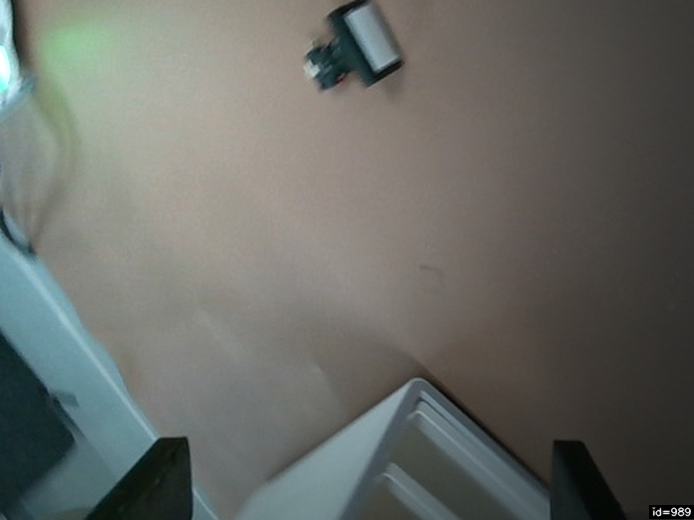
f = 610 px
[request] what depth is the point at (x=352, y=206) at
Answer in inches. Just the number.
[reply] 19.1
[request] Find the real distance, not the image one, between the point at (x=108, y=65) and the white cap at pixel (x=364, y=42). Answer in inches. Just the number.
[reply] 10.6
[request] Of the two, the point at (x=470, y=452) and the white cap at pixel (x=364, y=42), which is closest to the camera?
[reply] white cap at pixel (x=364, y=42)
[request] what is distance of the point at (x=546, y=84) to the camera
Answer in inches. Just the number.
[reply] 14.2
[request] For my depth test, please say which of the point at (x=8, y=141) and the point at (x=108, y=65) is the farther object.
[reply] point at (x=8, y=141)
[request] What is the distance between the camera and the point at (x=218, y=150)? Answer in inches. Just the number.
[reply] 20.7
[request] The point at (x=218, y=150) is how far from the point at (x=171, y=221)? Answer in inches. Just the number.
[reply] 4.4
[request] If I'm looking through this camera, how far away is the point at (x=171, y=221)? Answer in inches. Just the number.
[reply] 23.7
